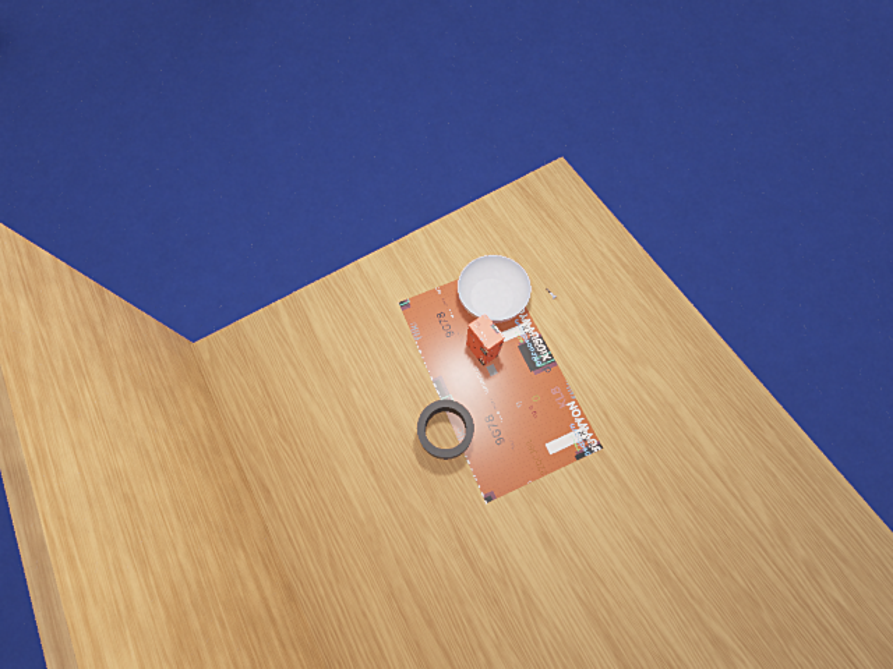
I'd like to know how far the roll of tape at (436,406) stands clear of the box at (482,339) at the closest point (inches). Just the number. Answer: 4
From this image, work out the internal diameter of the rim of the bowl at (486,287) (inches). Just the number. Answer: 6
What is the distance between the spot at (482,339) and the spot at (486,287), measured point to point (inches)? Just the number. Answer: 7
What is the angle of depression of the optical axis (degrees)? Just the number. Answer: 69
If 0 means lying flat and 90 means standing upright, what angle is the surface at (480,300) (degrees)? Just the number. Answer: 1
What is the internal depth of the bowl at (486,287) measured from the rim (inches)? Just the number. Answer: 2
